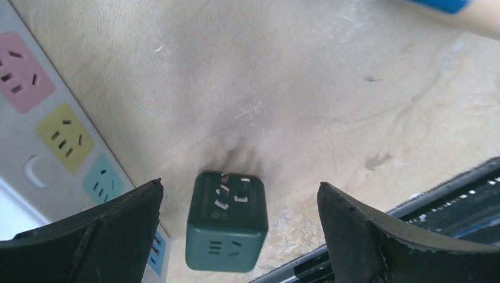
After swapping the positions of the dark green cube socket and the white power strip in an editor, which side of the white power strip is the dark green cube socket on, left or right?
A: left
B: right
A: left
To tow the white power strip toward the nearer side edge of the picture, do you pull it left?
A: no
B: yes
B: yes
